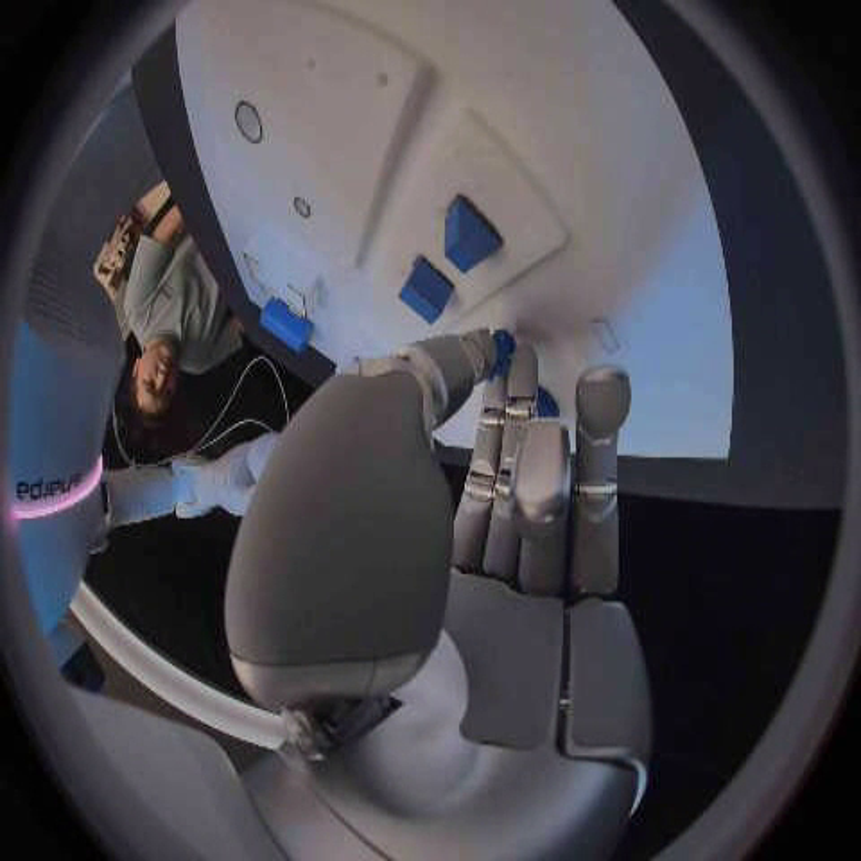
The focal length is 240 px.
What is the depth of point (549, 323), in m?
0.11
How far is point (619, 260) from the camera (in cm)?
6.7
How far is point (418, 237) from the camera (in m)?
0.10
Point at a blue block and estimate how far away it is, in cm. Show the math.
Pixel: (470, 237)
Edges: (446, 218), (486, 257)
Size in the image = √((486 − 446)² + (257 − 218)²) = 56 px
Real size ≈ 1.9 cm
Distance = focal length × real size / size in the image = 240 × 1.9 / 56 = 8.1 cm
